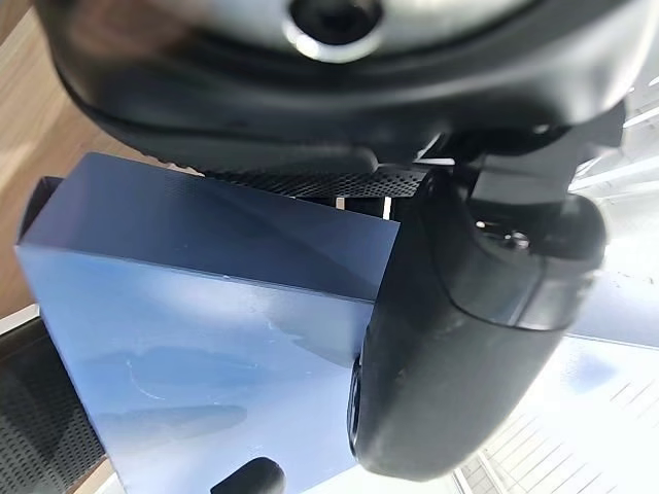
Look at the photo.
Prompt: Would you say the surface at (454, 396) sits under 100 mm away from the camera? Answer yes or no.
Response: Yes.

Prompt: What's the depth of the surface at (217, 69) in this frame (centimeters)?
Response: About 4.7 cm.

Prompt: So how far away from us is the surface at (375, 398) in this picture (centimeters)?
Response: About 8.9 cm.

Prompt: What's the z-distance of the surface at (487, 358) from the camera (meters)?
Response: About 0.066 m.

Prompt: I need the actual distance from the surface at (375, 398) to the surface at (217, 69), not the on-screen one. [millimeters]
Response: About 85 mm.

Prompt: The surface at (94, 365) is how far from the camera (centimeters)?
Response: About 10.4 cm.

